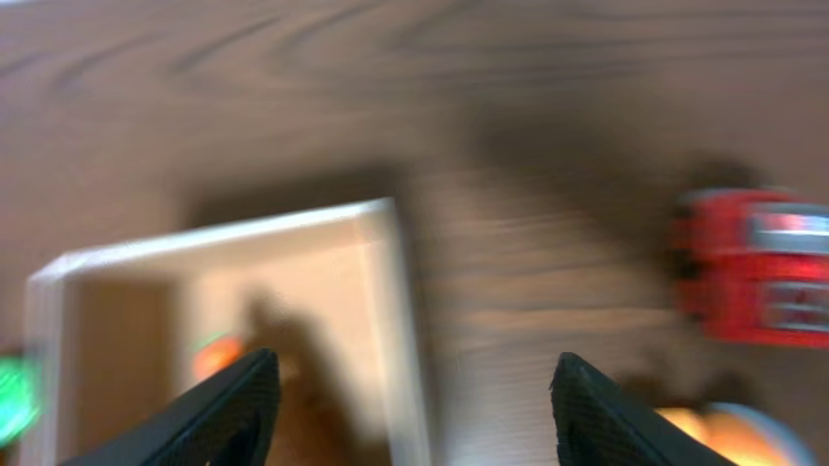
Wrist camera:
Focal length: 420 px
<question>Which direction, right or left, would a camera pan that heads away from the box at (286,282)?</question>
<answer>Right</answer>
<question>Which sideways error, right or left from the camera's view, does the round green spoked toy at (21,401) have when the gripper is the reference?</question>
<answer>Left</answer>
<question>With pixel columns counted from the left edge, is the centre column minus the round green spoked toy at (21,401)'s column positive or negative?</question>
<answer>Positive</answer>
